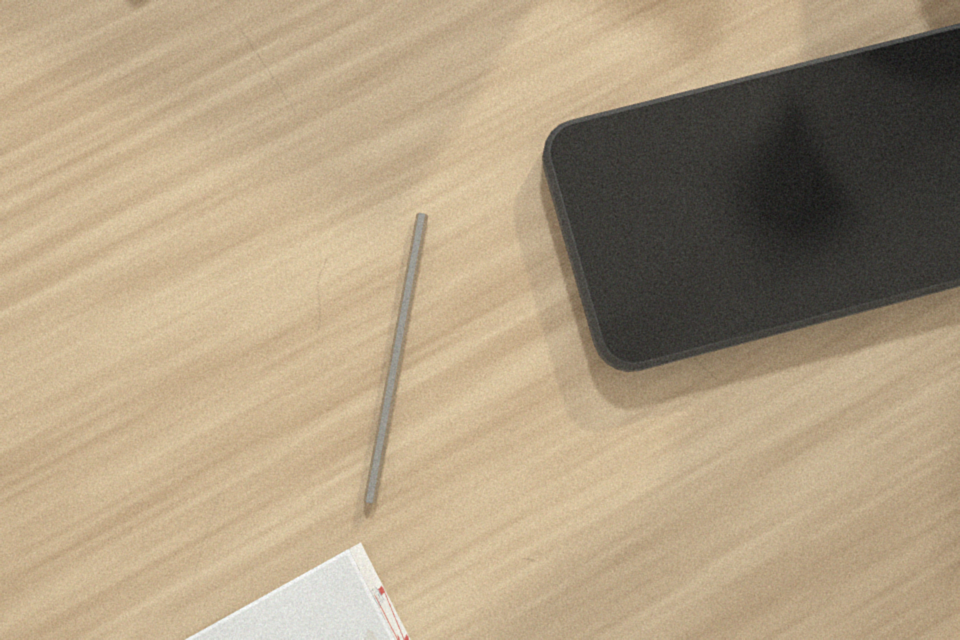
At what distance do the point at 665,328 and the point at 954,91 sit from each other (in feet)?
0.365

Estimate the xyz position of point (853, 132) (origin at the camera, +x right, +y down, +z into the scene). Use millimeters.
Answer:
(108, -54, 272)

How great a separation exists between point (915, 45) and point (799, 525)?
0.144m

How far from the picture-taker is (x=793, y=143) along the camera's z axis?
0.272m

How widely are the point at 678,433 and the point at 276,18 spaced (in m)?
0.171

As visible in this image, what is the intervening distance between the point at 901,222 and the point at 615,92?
0.295ft

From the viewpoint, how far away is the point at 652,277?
10.42 inches

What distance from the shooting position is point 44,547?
25.9 centimetres

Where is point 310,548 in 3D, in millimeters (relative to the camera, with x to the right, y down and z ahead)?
(-47, 63, 260)

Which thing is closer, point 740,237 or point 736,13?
point 740,237

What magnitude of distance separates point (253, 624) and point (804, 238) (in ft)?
0.590

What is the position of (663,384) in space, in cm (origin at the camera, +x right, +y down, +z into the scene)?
(5.2, 1.8, 26.8)

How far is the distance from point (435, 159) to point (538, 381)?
7.2cm

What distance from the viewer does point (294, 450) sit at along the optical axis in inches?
10.40

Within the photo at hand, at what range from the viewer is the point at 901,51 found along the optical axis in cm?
27.7

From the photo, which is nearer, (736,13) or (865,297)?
(865,297)

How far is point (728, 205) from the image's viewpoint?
268 millimetres

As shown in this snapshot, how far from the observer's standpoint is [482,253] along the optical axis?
27.4 centimetres

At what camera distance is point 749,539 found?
26.1 cm

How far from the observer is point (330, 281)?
0.894ft
